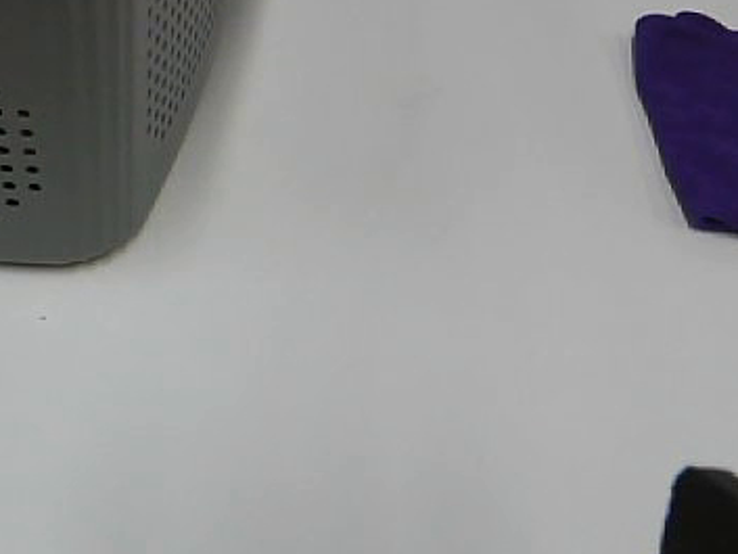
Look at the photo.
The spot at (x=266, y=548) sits 37cm from the camera.
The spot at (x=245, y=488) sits 38cm from the camera.
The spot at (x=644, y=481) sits 41cm from the camera.
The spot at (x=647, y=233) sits 49cm from the camera.
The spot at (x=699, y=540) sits 12cm from the camera.
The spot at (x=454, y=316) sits 45cm from the camera.
